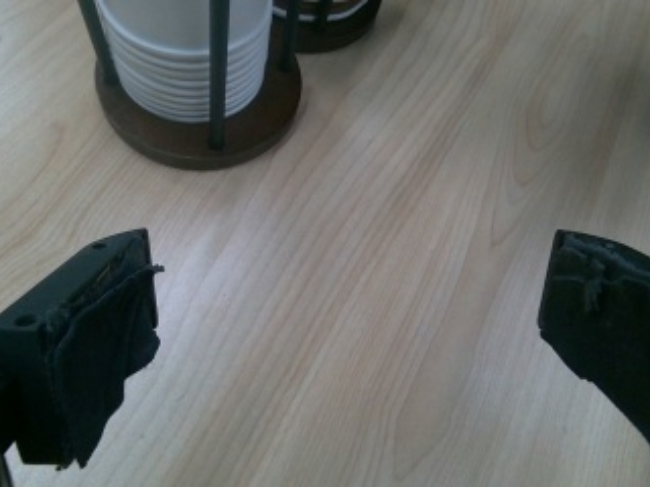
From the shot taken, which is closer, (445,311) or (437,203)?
(445,311)

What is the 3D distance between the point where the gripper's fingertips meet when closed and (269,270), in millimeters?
100

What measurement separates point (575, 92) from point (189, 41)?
25.8 cm

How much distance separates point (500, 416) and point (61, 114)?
26.0cm

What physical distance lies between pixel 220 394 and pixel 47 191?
0.410ft

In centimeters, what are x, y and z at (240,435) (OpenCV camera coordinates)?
(-3.5, 7.9, 17.9)

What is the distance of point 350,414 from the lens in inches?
7.56

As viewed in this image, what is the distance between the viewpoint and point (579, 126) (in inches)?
11.45

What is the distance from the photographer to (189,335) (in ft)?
0.62

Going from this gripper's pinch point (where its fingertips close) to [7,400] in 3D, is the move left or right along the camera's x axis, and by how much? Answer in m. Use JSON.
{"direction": "left", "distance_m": 0.051}

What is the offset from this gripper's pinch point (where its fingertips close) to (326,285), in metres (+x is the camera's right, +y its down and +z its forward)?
(-0.003, 0.013, 0.099)

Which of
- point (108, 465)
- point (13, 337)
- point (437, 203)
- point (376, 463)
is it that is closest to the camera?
point (13, 337)

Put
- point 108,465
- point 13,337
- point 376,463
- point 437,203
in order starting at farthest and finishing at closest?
1. point 437,203
2. point 376,463
3. point 108,465
4. point 13,337

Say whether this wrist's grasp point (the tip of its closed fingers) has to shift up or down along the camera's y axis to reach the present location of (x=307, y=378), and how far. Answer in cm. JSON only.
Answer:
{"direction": "down", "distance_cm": 5.2}

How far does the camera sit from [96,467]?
0.538ft

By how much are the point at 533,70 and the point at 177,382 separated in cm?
29.4

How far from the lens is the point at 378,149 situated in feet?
0.82

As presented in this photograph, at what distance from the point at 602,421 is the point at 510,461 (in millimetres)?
54

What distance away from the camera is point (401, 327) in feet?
0.70

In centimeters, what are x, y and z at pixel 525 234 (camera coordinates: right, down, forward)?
(11.0, -0.5, 24.9)

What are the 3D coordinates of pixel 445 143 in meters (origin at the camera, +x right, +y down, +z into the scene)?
(0.071, -0.059, 0.262)

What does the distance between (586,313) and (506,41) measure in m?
0.29

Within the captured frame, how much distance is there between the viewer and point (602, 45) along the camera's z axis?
1.075 ft

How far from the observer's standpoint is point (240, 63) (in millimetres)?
196

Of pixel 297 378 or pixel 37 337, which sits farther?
pixel 297 378

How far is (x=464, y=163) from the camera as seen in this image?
259 mm

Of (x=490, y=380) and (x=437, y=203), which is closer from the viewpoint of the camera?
(x=490, y=380)
